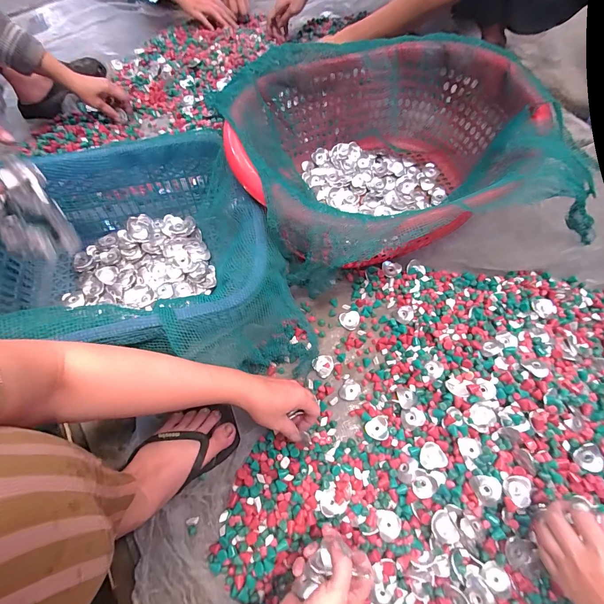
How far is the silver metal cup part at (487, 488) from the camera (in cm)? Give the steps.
Edges: (470, 485), (502, 486)
Real span ≈ 4.2 cm
Span in pixels = sqrt((502 - 470)^2 + (486 - 485)^2) = 32 px
Focal length ≈ 330 px
Depth = focal length * real span / span in pixels = 330 * 4.2 / 32 = 43.3 cm
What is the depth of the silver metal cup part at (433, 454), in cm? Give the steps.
Edges: (419, 458), (447, 458)
Real span ≈ 4.0 cm
Span in pixels = 447 - 419 = 28 px
Depth = focal length * real span / span in pixels = 330 * 4.0 / 28 = 47.1 cm
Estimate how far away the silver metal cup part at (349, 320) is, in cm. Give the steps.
Edges: (338, 319), (360, 319)
Real span ≈ 3.9 cm
Span in pixels = 360 - 338 = 22 px
Depth = focal length * real span / span in pixels = 330 * 3.9 / 22 = 58.5 cm
